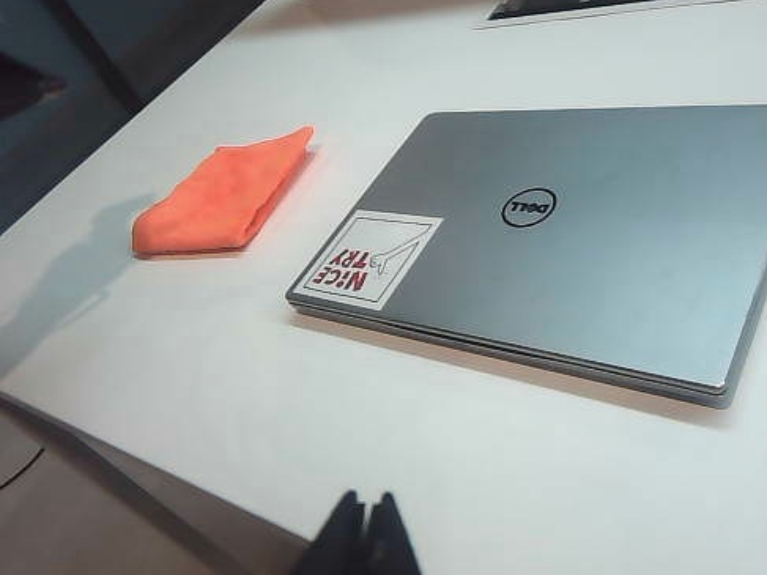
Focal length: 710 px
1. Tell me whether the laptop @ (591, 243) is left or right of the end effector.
right
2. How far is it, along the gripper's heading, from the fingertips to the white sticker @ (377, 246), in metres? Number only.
0.399
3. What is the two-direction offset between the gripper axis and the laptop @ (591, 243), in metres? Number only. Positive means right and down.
0.100, 0.155
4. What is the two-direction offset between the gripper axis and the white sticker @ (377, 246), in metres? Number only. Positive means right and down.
-0.045, 0.203
